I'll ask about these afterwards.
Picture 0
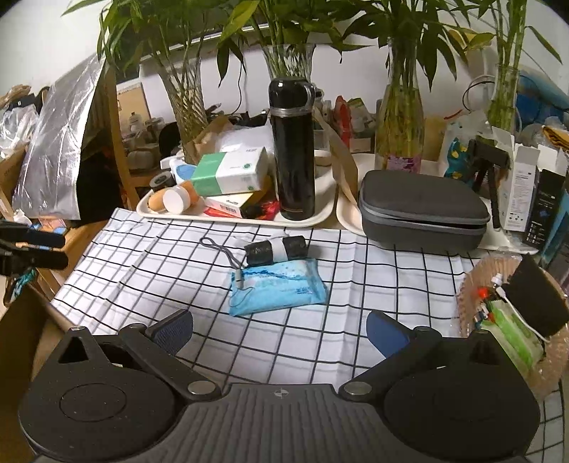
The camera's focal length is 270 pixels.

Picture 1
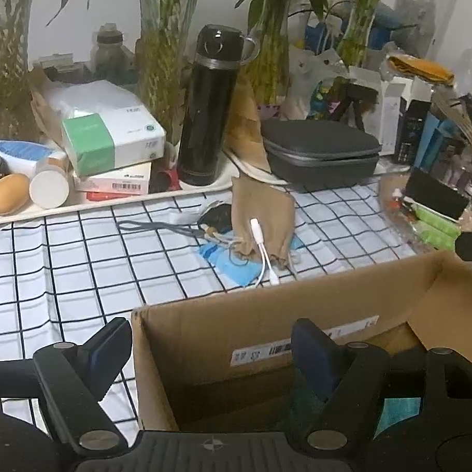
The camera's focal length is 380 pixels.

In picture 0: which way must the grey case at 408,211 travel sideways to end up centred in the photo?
left

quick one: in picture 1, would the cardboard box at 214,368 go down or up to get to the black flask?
up

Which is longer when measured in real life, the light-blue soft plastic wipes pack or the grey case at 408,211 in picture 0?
the grey case

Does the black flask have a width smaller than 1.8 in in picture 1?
no

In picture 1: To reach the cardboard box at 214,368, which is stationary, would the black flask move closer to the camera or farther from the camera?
closer

